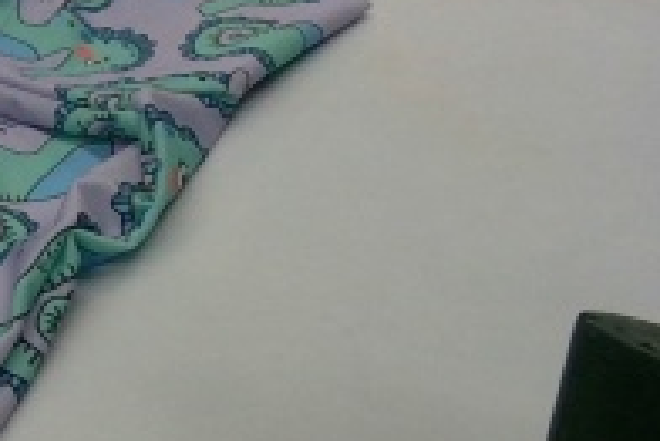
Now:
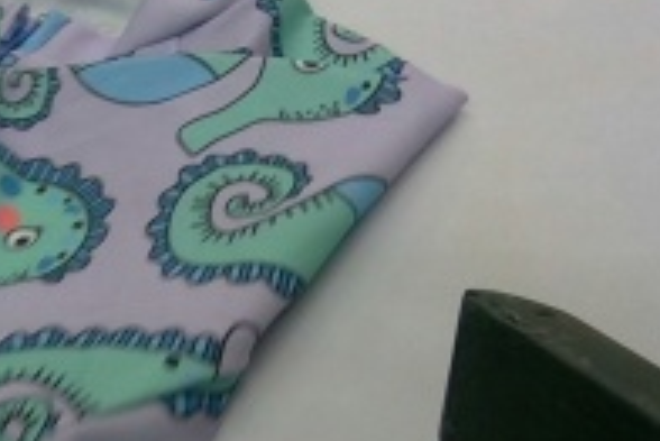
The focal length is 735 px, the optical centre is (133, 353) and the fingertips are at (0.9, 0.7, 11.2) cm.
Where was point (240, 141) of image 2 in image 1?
[236, 12]
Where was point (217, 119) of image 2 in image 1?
[221, 1]
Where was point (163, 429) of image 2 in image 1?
[199, 106]
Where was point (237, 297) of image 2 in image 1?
[237, 60]
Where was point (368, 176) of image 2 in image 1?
[312, 23]
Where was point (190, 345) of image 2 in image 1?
[211, 75]
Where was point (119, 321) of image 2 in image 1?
[166, 73]
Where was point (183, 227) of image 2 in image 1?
[202, 45]
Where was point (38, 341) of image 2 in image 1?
[119, 83]
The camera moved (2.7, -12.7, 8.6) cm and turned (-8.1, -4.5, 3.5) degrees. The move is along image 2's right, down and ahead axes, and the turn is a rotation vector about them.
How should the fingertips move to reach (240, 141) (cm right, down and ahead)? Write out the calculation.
Match in image 1: (236, 12)
Lens distortion: small
Corrected for the turn = (236, 12) rotated by (8.1, 4.5, -3.5) degrees = (280, -138)
Parallax in y = -138 - 141 = -279 px
Pixels from centre = -138 - 353 = -491 px
Depth = (focal length * move down - pixels from centre * move ahead) / parallax = (735 * (-12.7) - (-491) * 8.6) / (-279) = (-9334.5 - (-4222.6)) / (-279) = -5111.9 / (-279) = 18.3 cm
Right of the camera = (x - centre x) * depth / focal length = (240 - 133) * 18.3 / 735 = 2.7 cm
Down from the camera = (y - centre y) * depth / focal length = (141 - 353) * 18.3 / 735 = -5.3 cm
Offset = (right, down, depth) - fingertips = (2.7, -5.3, 18.3) - (0.9, 0.7, 11.2) = (1.8, -6.0, 7.1) cm
Between the fingers? no
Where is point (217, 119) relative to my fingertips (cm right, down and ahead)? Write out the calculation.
Match in image 1: (221, 1)
Lens distortion: small
Corrected for the turn = (221, 1) rotated by (8.1, 4.5, -3.5) degrees = (263, -150)
Parallax in y = -150 - 119 = -269 px
Pixels from centre = -150 - 353 = -503 px
Depth = (focal length * move down - pixels from centre * move ahead) / parallax = (735 * (-12.7) - (-503) * 8.6) / (-269) = (-9334.5 - (-4325.8)) / (-269) = -5008.7 / (-269) = 18.6 cm
Right of the camera = (x - centre x) * depth / focal length = (217 - 133) * 18.6 / 735 = 2.1 cm
Down from the camera = (y - centre y) * depth / focal length = (119 - 353) * 18.6 / 735 = -5.9 cm
Offset = (right, down, depth) - fingertips = (2.1, -5.9, 18.6) - (0.9, 0.7, 11.2) = (1.2, -6.6, 7.4) cm
Between the fingers? no
